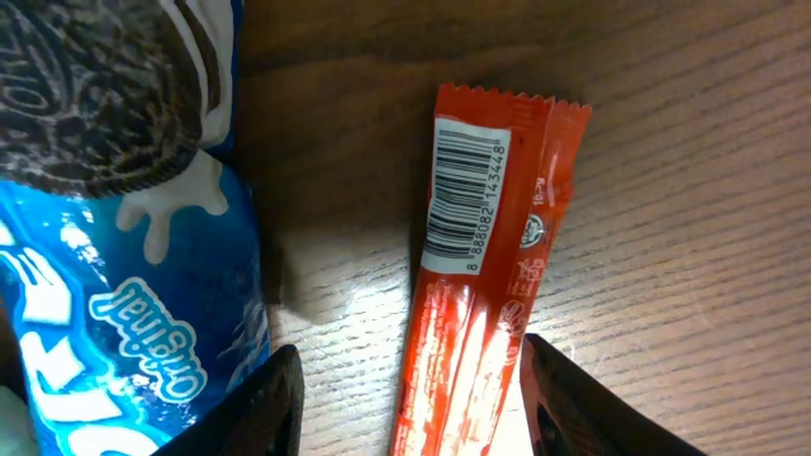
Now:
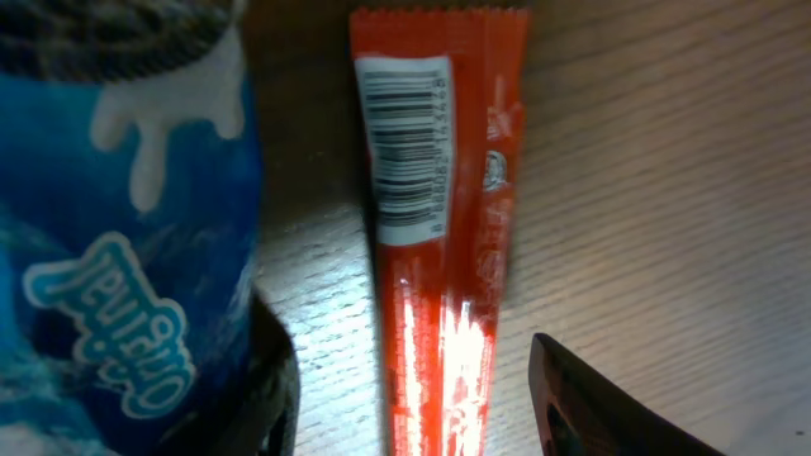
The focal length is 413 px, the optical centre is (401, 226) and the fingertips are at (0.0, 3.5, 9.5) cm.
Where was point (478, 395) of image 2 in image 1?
[480, 434]
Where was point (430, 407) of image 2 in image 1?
[432, 427]
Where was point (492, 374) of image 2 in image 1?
[498, 418]
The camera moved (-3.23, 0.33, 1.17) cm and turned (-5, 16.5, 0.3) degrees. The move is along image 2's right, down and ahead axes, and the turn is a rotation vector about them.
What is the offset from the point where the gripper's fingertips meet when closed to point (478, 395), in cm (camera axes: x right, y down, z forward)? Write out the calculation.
Same point in image 1: (480, 434)
Lens distortion: small
Corrected for the turn = (480, 434) rotated by (5, -16.5, -0.3) degrees = (360, 388)
Parallax in x = 360 − 478 = -118 px
Pixels from centre = 360 − 401 = -41 px
Depth = (focal length × move right − pixels from centre × move ahead) ÷ parallax = (413 × (-3.23) − (-41) × 1.17) ÷ (-118) = (-1333.99 − (-47.97)) ÷ (-118) = -1286.02 ÷ (-118) = 10.9 cm
Right of the camera = (x − centre x) × depth ÷ focal length = (478 − 401) × 10.9 ÷ 413 = 2.0 cm
Down from the camera = (y − centre y) × depth ÷ focal length = (395 − 226) × 10.9 ÷ 413 = 4.5 cm
Offset = (right, down, depth) − fingertips = (2.0, 4.5, 10.9) − (0.0, 3.5, 9.5) = (2.0, 1.0, 1.4) cm
Between the fingers? maybe
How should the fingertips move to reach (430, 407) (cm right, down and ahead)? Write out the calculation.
Same point in image 1: (432, 427)
Lens distortion: small
Corrected for the turn = (432, 427) rotated by (5, -16.5, -0.3) degrees = (314, 388)
Parallax in x = 314 − 430 = -116 px
Pixels from centre = 314 − 401 = -87 px
Depth = (focal length × move right − pixels from centre × move ahead) ÷ parallax = (413 × (-3.23) − (-87) × 1.17) ÷ (-116) = (-1333.99 − (-101.79)) ÷ (-116) = -1232.2 ÷ (-116) = 10.6 cm
Right of the camera = (x − centre x) × depth ÷ focal length = (430 − 401) × 10.6 ÷ 413 = 0.7 cm
Down from the camera = (y − centre y) × depth ÷ focal length = (407 − 226) × 10.6 ÷ 413 = 4.6 cm
Offset = (right, down, depth) − fingertips = (0.7, 4.6, 10.6) − (0.0, 3.5, 9.5) = (0.7, 1.1, 1.1) cm
Between the fingers? maybe
